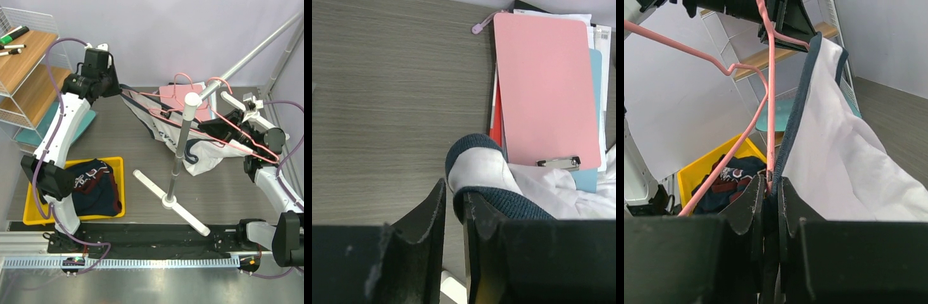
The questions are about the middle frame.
range to the pink clipboard near x=545, y=89 from gripper tips (inches): 16
